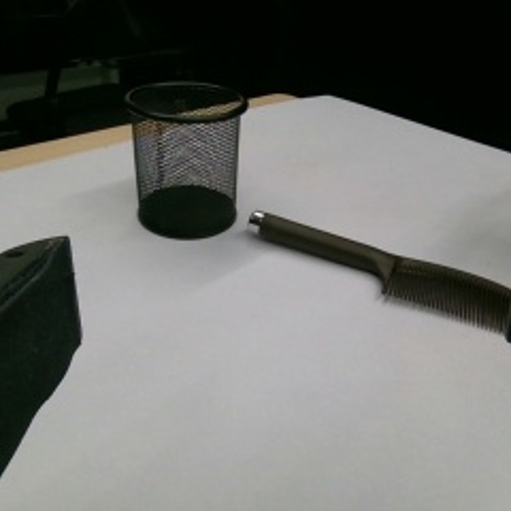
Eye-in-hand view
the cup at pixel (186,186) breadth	8 centimeters
